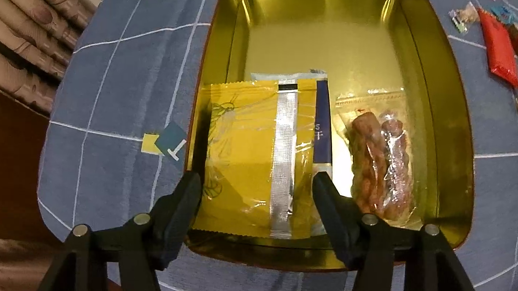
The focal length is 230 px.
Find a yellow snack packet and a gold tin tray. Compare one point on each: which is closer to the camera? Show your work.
Yellow snack packet: at (256, 118), depth ~ 13.9 cm
Gold tin tray: at (358, 19), depth ~ 18.6 cm
Comparison: 13.9 < 18.6
Closer to the camera: yellow snack packet
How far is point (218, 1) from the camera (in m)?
0.16
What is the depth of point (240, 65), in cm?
19.1
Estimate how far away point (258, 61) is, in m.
0.19
